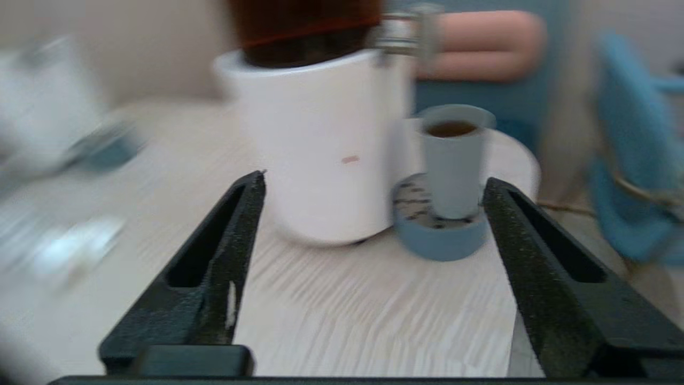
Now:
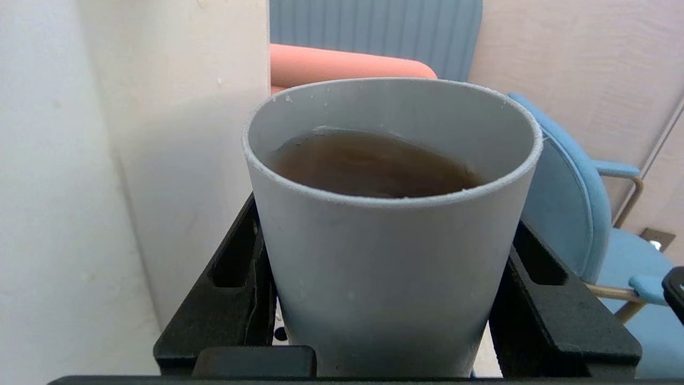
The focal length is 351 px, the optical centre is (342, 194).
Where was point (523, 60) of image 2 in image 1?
out of view
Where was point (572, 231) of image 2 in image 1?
[645, 153]
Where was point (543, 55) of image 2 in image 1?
out of view
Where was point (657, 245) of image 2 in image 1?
out of view
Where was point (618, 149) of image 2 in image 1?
out of view
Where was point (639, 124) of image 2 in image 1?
out of view
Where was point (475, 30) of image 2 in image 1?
out of view
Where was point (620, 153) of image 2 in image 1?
out of view
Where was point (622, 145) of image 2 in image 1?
out of view
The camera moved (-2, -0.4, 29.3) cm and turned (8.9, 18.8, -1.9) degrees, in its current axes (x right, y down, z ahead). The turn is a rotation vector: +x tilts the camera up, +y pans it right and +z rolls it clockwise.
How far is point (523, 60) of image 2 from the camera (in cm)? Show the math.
Same point in image 1: out of view, so can't triangulate
Depth by eye ≈ 97.5 cm
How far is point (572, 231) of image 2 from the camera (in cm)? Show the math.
Same point in image 1: (645, 153)
Lens distortion: small
Without the rotation = (645, 153) rotated by (-8.9, -18.8, 1.9) degrees = (483, 217)
Shift in x = 483 - 572 = -89 px
Pixels from centre = 483 - 342 = 141 px
Depth = (focal length · move right - pixels from centre · move ahead) / shift = (351 · (-2) - 141 · 29.3) / (-89) = (-702 - 4131.3) / (-89) = -4833.3 / (-89) = 54.3 cm
